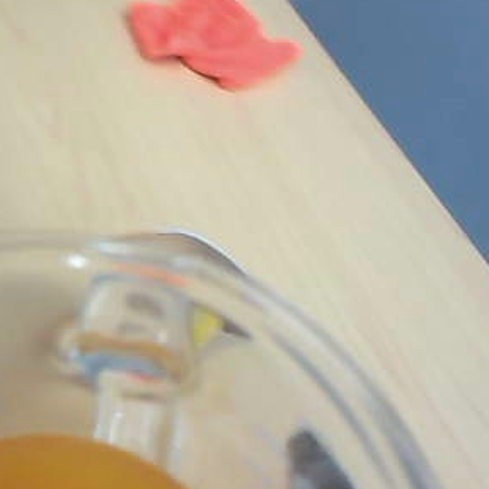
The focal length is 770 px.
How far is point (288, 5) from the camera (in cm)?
91.9
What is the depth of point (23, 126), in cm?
55.2
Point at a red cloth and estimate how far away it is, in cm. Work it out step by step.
Position in the image: (208, 29)
Edge pixels: (133, 4), (291, 62)
Size in the image = √((291 - 133)² + (62 - 4)²) = 168 px
True size ≈ 17.0 cm
Depth = focal length · true size / size in the image = 770 · 17.0 / 168 = 77.9 cm
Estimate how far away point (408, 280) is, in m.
0.61
